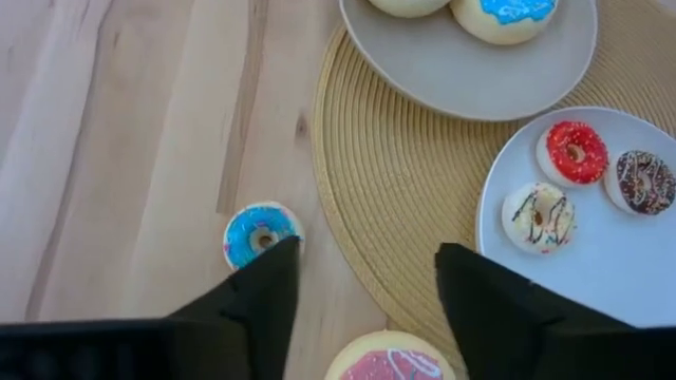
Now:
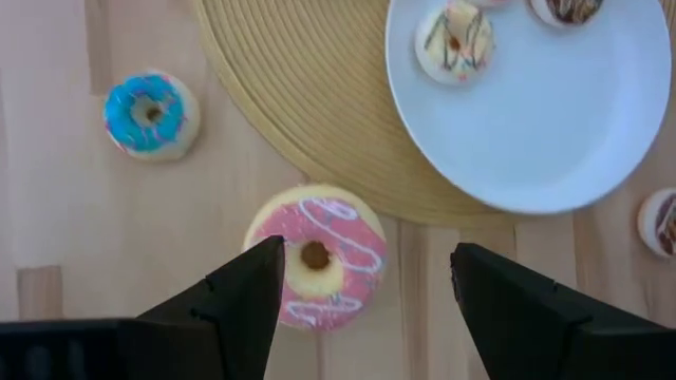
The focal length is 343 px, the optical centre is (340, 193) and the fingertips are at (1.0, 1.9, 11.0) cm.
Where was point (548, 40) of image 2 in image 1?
[625, 225]
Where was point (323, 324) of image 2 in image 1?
out of view
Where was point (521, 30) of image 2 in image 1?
[598, 213]
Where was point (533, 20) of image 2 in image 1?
[609, 205]
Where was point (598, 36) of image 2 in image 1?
[668, 226]
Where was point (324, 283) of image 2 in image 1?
out of view
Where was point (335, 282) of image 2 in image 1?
out of view
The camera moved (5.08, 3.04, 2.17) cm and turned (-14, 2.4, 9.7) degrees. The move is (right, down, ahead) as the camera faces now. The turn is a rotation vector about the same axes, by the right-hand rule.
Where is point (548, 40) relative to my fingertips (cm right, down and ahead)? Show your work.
Match in image 1: (625, 225)
Lens distortion: small
Corrected for the turn = (625, 225) rotated by (14, -2.4, -9.7) degrees = (602, 94)
Parallax in x = 602 - 548 = 54 px
Pixels from centre = 602 - 340 = 262 px
Depth = (focal length * move right - pixels from centre * move ahead) / parallax = (343 * 5.08 - 262 * 2.17) / 54 = (1742.44 - 568.54) / 54 = 1173.9 / 54 = 21.7 cm
Right of the camera: about 13.3 cm
Down from the camera: about -9.8 cm
Offset = (right, down, depth) - fingertips = (13.3, -9.8, 21.7) - (1.0, 1.9, 11.0) = (12.3, -11.7, 10.7) cm
Would the fingertips close on that exact spot? no
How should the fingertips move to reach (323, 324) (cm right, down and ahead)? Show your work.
Match in image 1: out of view, so can't triangulate
Estimated depth: about 18.4 cm
Right of the camera = (x - centre x) * depth / focal length = (323 - 340) * 18.4 / 343 = -0.9 cm
Down from the camera = (y - centre y) * depth / focal length = (324 - 193) * 18.4 / 343 = 7.0 cm
Offset = (right, down, depth) - fingertips = (-0.9, 7.0, 18.4) - (1.0, 1.9, 11.0) = (-1.9, 5.1, 7.4) cm
Would the fingertips close on that exact spot? no
